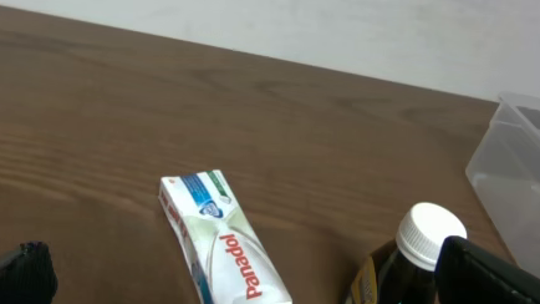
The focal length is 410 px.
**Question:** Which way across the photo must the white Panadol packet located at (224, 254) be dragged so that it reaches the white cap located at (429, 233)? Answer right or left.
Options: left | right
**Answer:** right

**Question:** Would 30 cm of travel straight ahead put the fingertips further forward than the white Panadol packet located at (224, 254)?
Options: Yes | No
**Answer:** Yes

